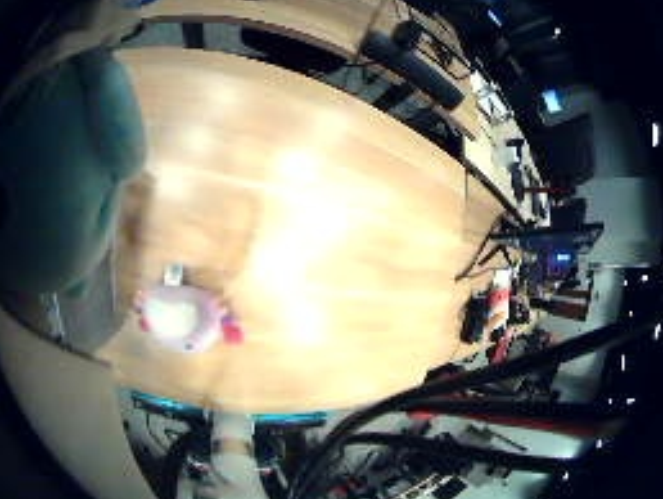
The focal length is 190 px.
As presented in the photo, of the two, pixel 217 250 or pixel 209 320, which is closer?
pixel 209 320

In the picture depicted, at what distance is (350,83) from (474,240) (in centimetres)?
135.5

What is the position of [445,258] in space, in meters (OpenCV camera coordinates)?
(0.327, 0.033, 0.506)

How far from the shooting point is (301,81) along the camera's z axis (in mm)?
307

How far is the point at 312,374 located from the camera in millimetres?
392

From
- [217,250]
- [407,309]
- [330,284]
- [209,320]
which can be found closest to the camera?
[209,320]

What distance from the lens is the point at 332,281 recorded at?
1.254 ft

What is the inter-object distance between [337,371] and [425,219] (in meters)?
0.42

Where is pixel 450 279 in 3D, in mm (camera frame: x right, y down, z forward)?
(358, 97, 524)

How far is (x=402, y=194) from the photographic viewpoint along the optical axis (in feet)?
1.40

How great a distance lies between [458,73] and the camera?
39.4cm

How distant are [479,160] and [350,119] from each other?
65.9cm

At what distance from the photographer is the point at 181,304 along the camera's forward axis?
211 mm

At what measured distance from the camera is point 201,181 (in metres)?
0.27

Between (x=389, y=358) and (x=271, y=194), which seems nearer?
(x=271, y=194)

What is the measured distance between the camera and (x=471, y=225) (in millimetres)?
616

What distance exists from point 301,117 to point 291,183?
0.14 m

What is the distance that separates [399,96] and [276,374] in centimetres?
113.8

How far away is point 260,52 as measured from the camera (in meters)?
0.47

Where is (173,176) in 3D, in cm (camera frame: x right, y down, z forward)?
(-27.3, -11.7, 25.0)

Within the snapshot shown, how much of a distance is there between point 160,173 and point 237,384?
0.44m

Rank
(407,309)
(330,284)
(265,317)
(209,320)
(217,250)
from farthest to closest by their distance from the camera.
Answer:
(407,309) > (330,284) > (265,317) > (217,250) > (209,320)
